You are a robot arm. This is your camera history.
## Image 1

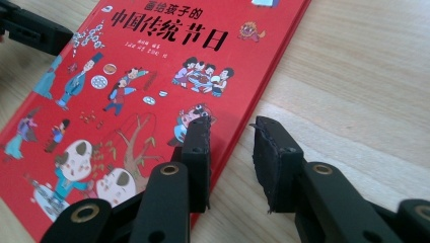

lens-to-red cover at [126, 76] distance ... 15.1 cm.
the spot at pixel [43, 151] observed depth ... 15.0 cm.
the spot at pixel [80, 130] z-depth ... 14.4 cm.
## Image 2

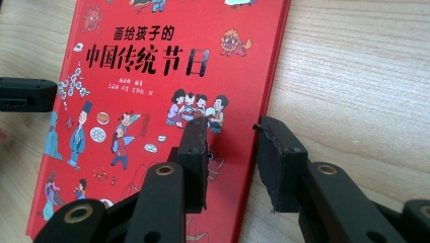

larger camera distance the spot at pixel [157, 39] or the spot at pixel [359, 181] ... The spot at pixel [157, 39].
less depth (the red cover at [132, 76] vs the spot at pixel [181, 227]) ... The spot at pixel [181, 227].
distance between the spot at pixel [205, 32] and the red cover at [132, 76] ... 6.3 cm.
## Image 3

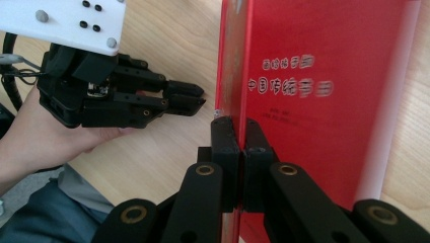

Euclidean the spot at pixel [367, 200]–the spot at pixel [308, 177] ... 1.6 cm.
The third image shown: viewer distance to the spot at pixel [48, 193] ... 35.6 cm.
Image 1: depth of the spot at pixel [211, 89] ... 11.5 cm.
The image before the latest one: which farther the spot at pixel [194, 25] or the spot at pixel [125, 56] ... The spot at pixel [125, 56].
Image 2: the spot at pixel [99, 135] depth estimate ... 15.4 cm.
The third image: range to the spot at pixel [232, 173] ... 8.0 cm.
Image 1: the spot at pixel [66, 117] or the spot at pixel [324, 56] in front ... The spot at pixel [324, 56].
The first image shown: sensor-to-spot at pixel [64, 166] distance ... 13.1 cm.
